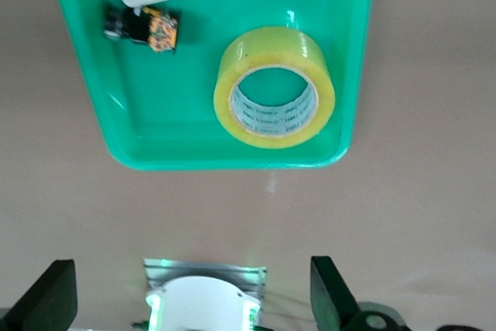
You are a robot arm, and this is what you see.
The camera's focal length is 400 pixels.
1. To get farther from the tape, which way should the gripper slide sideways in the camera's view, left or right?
Left
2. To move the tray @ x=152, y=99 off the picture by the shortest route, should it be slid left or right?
Left
